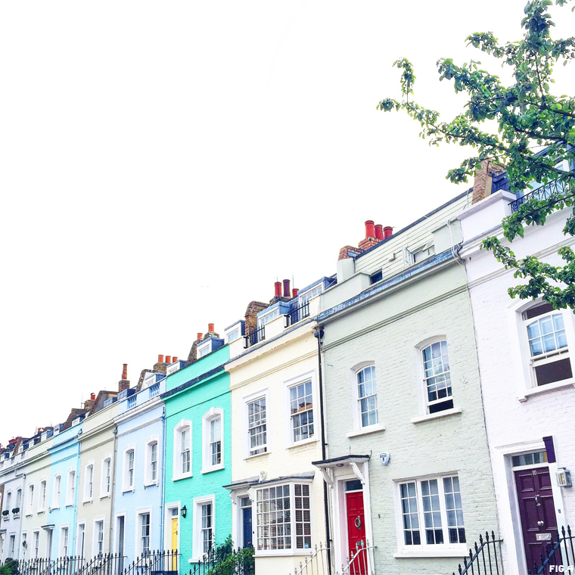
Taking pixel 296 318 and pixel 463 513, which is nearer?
pixel 463 513

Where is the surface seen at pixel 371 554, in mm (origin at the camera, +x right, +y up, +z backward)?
(1976, -6266, -16234)

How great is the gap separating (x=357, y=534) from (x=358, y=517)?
0.42 meters

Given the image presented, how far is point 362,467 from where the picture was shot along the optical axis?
55.8 ft

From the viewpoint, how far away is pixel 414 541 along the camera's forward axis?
15422mm

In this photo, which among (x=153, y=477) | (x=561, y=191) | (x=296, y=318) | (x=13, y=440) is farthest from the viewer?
(x=13, y=440)

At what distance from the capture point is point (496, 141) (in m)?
10.6

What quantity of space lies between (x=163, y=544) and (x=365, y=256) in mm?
13342

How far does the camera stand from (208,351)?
2712 centimetres

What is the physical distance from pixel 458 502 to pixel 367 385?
4089 millimetres

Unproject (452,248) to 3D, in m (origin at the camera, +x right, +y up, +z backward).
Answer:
(3.64, 0.86, -15.34)

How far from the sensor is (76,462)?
3538cm

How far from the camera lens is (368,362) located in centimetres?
1770

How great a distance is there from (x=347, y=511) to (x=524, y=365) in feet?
21.9

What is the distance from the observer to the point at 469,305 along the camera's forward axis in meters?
15.0

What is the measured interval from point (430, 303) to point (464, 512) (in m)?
4.63

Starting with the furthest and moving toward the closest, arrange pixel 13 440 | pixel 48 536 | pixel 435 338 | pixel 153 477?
pixel 13 440, pixel 48 536, pixel 153 477, pixel 435 338

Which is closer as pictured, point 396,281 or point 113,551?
point 396,281

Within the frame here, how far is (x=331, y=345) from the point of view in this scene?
748 inches

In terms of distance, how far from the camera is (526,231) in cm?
1394

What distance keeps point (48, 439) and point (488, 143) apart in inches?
1413

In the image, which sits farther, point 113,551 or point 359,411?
point 113,551

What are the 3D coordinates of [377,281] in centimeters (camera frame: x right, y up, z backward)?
(235, 15, -1798)
